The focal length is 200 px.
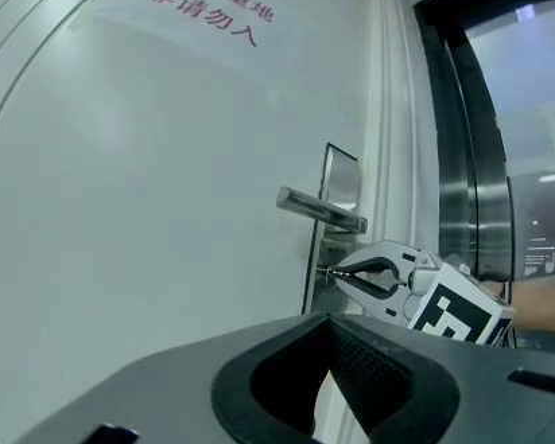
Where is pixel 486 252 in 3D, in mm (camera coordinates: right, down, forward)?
(581, 93, 382)

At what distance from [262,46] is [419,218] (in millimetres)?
452

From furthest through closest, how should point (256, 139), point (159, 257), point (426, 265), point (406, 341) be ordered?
1. point (256, 139)
2. point (159, 257)
3. point (426, 265)
4. point (406, 341)

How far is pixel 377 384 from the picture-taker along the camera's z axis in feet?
0.203

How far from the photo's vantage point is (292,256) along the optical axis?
27.2 cm

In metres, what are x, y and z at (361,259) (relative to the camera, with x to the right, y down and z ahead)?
(0.103, 0.047, 0.234)

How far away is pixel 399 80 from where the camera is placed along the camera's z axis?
0.376 m

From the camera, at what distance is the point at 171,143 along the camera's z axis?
0.693 feet

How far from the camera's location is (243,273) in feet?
0.791

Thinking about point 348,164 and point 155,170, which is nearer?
point 155,170

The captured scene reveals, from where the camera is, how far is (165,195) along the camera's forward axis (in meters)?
0.209

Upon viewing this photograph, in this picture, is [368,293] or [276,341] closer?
[276,341]

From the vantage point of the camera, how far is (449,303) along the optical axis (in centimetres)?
11.4

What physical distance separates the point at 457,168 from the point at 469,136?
17.6cm

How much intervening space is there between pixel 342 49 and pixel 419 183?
35.3 cm

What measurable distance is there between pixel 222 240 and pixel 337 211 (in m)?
0.134

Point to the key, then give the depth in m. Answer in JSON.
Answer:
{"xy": [322, 273], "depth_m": 0.282}

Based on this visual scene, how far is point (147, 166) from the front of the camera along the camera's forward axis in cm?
20.0
